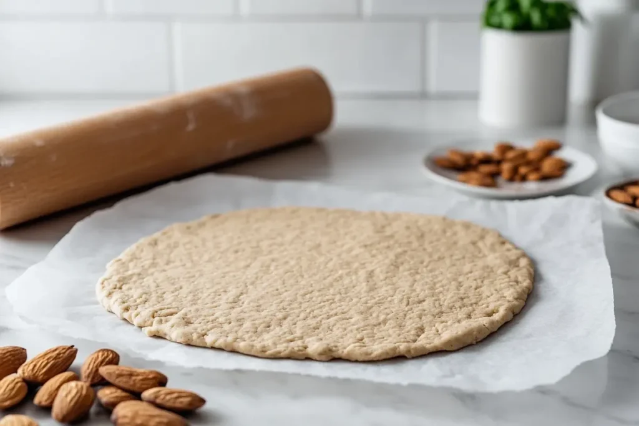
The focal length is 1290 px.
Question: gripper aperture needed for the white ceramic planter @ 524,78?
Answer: Around 82 mm

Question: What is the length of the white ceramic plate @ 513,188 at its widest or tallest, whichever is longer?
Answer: Around 125 mm

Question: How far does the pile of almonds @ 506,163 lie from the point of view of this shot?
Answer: Around 976 mm

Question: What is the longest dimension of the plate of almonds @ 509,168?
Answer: Around 130 mm

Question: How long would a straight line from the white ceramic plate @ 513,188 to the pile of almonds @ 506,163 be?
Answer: Around 34 mm

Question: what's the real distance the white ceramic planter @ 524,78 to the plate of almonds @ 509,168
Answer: Around 136 mm

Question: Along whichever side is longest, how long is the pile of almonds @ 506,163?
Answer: Around 98 mm

